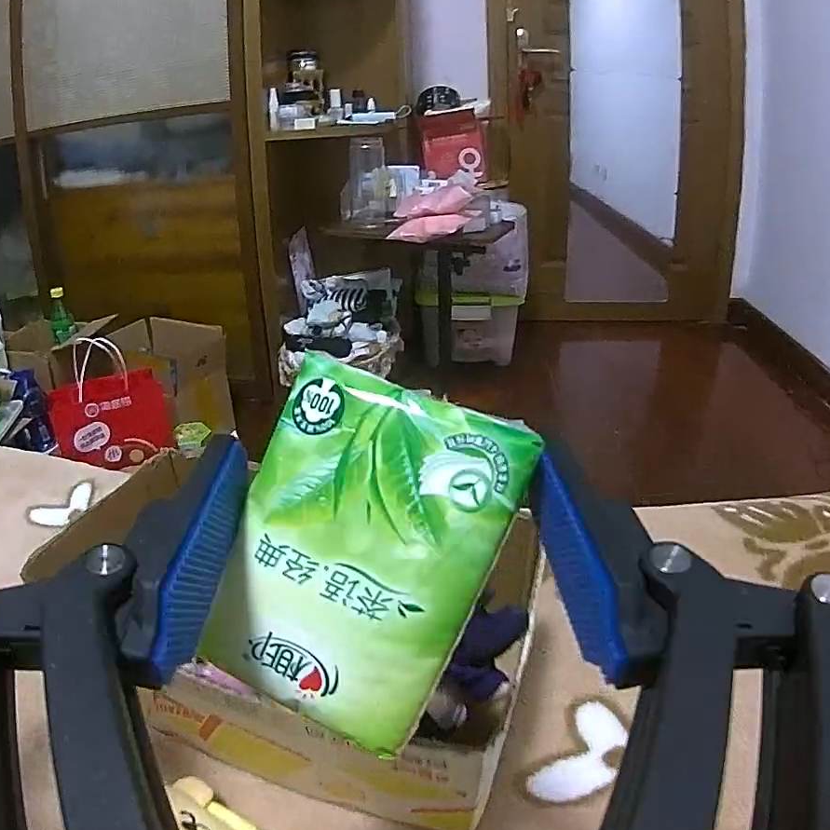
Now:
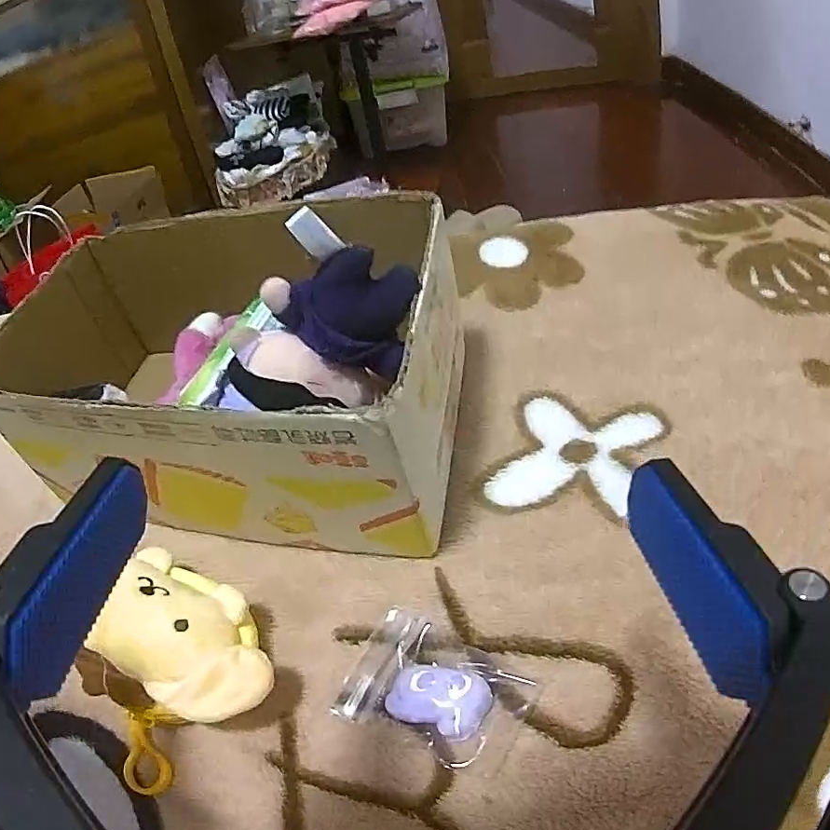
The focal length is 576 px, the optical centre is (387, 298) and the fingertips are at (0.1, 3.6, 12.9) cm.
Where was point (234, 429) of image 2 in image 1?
[326, 732]
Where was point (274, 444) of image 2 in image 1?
[361, 751]
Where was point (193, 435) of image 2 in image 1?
[278, 722]
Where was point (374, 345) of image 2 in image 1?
[474, 670]
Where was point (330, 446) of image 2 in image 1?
[419, 765]
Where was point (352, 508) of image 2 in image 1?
[412, 798]
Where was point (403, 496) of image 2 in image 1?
[467, 801]
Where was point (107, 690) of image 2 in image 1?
out of view
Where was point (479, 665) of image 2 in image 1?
out of view
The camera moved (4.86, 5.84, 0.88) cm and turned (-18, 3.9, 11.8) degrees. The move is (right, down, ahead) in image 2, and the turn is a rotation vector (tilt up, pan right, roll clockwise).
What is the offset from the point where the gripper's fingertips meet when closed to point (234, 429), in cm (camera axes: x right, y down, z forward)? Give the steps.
In image 1: (326, 732)
Lens distortion: too large to triangulate
Depth ≈ 20.4 cm
Right of the camera ≈ -5.7 cm
Down from the camera ≈ 4.9 cm
Offset = (right, down, depth) - fingertips = (-5.7, 4.9, 20.4) - (0.1, 3.6, 12.9) = (-5.8, 1.3, 7.5) cm
Between the fingers? no
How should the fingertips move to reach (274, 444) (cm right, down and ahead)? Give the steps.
In image 1: (361, 751)
Lens distortion: too large to triangulate
Depth ≈ 20.6 cm
Right of the camera ≈ -4.2 cm
Down from the camera ≈ 5.4 cm
Offset = (right, down, depth) - fingertips = (-4.2, 5.4, 20.6) - (0.1, 3.6, 12.9) = (-4.3, 1.8, 7.7) cm
Between the fingers? no
